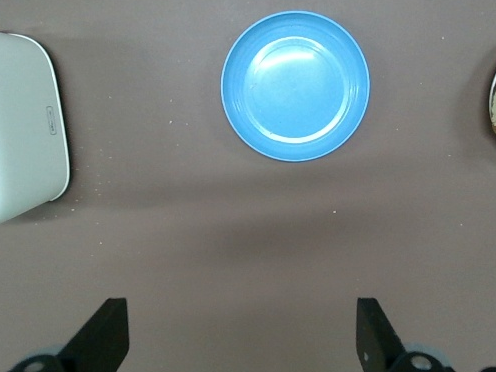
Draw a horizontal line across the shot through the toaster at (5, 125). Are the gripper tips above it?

no

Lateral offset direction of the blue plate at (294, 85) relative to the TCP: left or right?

right

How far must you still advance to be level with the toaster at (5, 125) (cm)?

25.9 cm

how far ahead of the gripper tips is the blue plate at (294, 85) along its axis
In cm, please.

38.1 cm

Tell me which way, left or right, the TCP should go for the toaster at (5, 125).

left

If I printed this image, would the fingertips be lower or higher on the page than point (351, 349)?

higher

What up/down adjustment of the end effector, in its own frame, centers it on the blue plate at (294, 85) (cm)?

13.1 cm up

